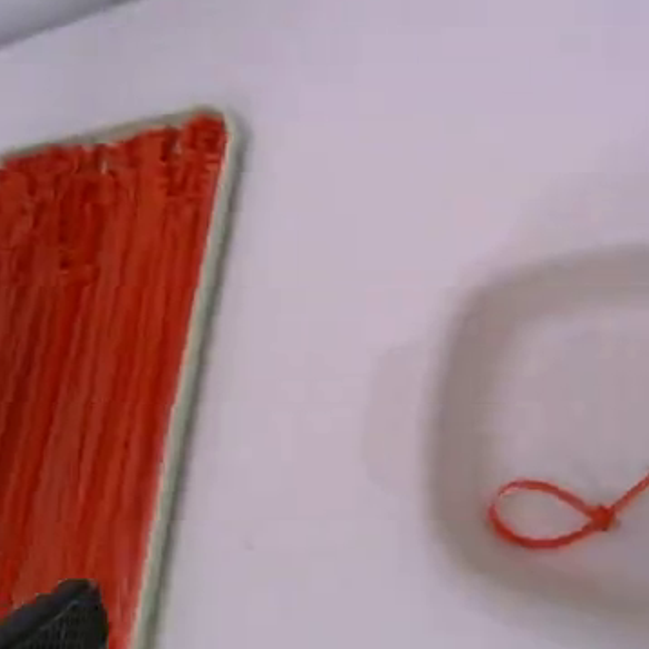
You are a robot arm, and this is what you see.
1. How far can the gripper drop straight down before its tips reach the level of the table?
19.7cm
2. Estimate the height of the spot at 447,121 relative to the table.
0.0cm
